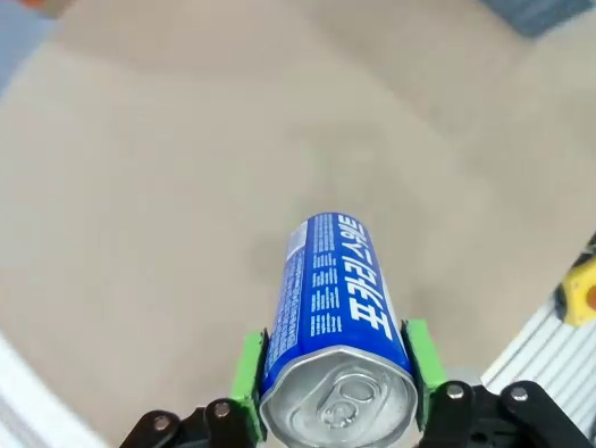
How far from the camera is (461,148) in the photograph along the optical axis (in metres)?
0.361

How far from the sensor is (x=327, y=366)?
111 mm

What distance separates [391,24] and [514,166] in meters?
0.184

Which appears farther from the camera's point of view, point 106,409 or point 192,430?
point 106,409

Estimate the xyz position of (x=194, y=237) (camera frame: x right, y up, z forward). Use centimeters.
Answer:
(-9.6, -1.2, 37.1)

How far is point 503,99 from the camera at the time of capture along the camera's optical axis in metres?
0.358

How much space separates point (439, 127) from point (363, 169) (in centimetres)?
8.4

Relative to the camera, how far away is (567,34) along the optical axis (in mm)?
352

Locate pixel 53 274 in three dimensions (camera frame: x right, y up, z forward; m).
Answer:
(-0.256, -0.051, 0.377)

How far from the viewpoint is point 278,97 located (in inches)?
14.36

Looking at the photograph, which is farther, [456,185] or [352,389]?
[456,185]

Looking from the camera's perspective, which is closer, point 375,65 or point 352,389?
point 352,389

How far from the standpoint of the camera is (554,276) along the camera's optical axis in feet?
1.191

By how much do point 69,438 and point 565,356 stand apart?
2.240 feet

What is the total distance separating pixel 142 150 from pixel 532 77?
1.301 feet

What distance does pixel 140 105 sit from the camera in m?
0.368

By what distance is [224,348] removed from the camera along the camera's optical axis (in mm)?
374

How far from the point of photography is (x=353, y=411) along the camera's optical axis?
113 mm

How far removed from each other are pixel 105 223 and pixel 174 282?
0.091 metres

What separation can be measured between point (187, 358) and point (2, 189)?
27.9 centimetres

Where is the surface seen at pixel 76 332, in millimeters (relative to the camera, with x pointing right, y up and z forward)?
(-234, -111, 379)
